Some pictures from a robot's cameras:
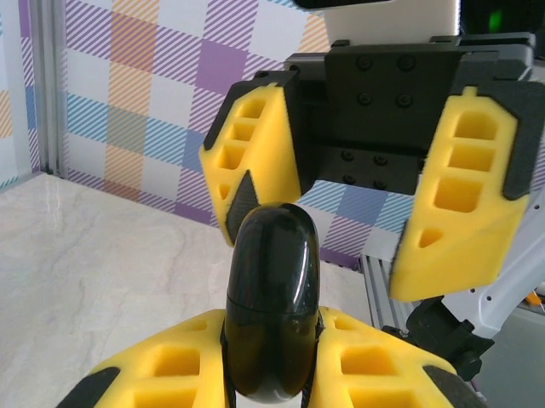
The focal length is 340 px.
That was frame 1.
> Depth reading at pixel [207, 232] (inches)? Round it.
Approximately 27 inches.
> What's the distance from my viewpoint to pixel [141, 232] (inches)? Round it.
24 inches, roughly.
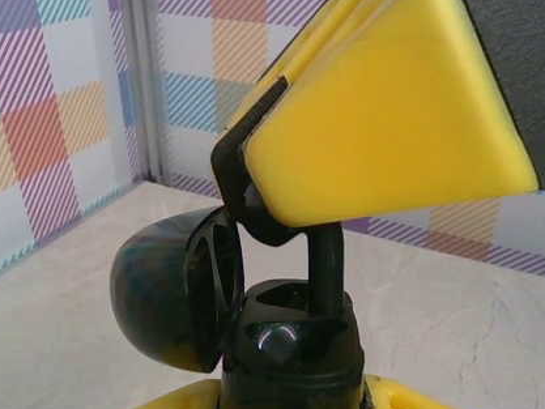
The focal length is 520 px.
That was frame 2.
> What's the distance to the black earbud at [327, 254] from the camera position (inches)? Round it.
I'd say 3 inches.
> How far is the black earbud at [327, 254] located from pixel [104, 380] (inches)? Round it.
About 18 inches apart.
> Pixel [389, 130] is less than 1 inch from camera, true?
no
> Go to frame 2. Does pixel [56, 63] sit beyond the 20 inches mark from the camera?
yes
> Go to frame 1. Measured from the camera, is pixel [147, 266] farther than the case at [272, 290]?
yes
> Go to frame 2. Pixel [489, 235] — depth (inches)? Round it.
Roughly 28 inches.
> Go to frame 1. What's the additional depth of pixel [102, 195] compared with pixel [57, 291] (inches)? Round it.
Just about 9 inches.
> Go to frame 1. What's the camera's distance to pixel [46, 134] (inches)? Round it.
Somewhere near 28 inches.
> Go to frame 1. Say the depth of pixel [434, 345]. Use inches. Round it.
Roughly 16 inches.
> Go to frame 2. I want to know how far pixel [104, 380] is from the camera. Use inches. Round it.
Looks like 19 inches.
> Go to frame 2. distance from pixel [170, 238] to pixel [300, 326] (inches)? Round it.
Somewhere around 1 inch.
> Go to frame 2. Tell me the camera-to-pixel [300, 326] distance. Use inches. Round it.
3 inches, roughly.
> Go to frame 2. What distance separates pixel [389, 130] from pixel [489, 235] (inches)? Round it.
The distance is about 28 inches.
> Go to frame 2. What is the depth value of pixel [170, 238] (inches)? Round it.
I'd say 3 inches.
